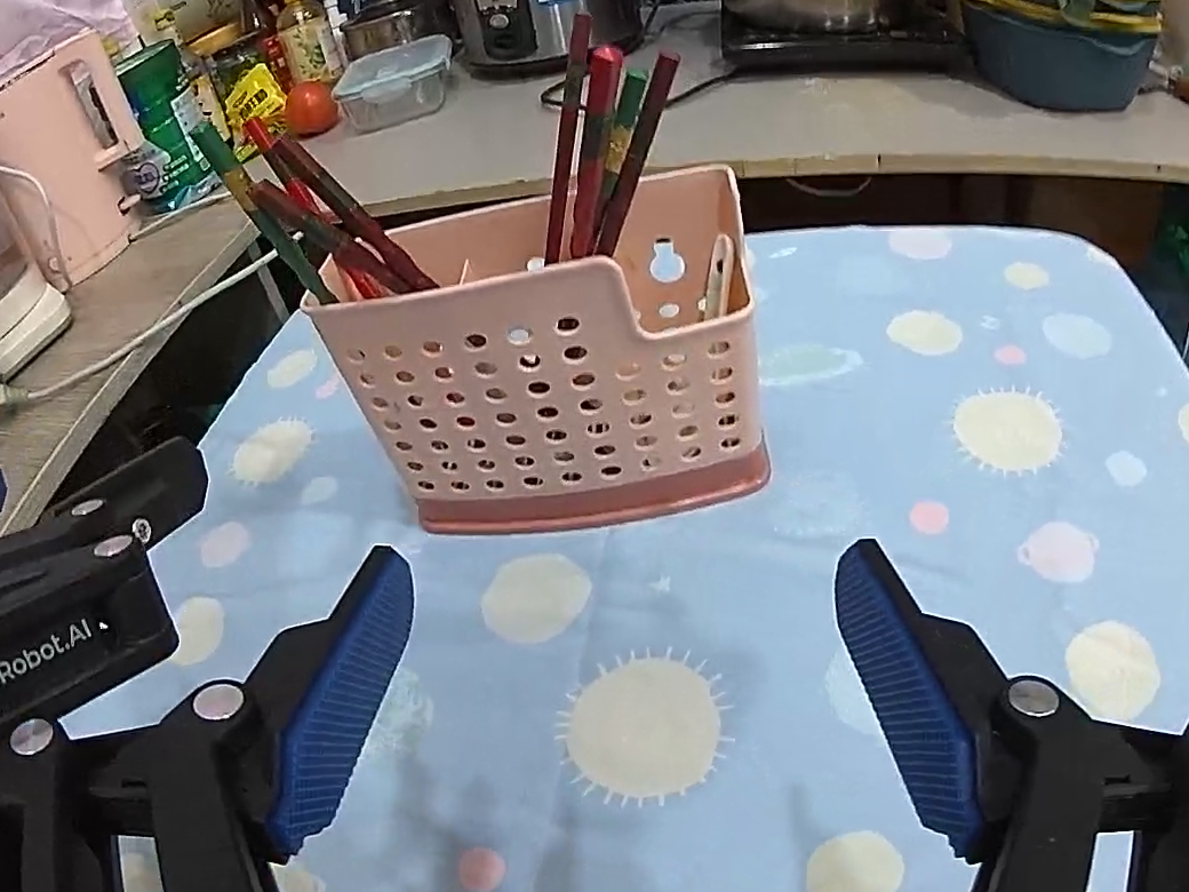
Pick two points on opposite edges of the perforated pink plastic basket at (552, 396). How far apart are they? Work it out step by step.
Real size ~ 17.7 cm
Opposite edges: (358, 401), (752, 326)
Size in pixels = sqrt((752 - 358)**2 + (401 - 326)**2) = 401 px
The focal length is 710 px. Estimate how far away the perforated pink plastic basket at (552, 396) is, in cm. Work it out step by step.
Distance = focal length * real size / size in pixels = 710 * 17.7 / 401 = 31.3 cm
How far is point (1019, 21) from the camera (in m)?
0.537
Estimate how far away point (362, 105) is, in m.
0.771
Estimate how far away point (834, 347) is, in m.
0.413
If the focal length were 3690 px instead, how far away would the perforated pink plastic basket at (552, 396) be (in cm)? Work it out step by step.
Distance = focal length * real size / size in pixels = 3690 * 17.7 / 401 = 162.9 cm
